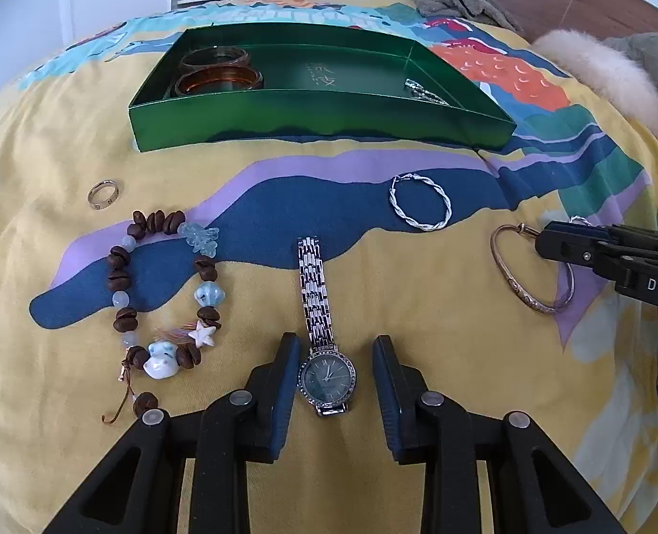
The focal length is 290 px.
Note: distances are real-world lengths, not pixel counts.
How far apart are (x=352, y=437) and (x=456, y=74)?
1.141 ft

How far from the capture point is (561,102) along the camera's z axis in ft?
0.85

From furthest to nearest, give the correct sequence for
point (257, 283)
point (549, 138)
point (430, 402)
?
point (549, 138)
point (257, 283)
point (430, 402)

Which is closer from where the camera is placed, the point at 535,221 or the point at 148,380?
the point at 148,380

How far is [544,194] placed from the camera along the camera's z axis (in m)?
0.19

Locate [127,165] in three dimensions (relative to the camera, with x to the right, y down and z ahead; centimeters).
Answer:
(-12.7, -6.3, 14.4)

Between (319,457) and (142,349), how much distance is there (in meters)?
0.08

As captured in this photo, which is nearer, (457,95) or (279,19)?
(457,95)

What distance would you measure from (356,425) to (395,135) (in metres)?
0.19

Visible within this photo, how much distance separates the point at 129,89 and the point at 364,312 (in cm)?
28.9

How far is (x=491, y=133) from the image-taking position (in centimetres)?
20.5

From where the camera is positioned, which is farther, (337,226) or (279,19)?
(279,19)

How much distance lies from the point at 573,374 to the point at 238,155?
0.23 meters

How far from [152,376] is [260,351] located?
0.04 metres

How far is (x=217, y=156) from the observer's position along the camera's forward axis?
0.15 meters

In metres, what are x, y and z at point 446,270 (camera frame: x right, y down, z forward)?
(0.059, 0.002, 0.140)

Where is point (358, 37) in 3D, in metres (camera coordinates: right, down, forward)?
(0.035, -0.295, 0.290)

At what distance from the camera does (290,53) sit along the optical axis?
267 millimetres

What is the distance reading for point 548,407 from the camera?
10.1 cm

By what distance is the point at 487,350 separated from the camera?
0.384 feet

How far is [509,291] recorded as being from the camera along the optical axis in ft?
0.46

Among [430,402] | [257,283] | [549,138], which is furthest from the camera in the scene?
[549,138]

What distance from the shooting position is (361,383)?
10.6 cm
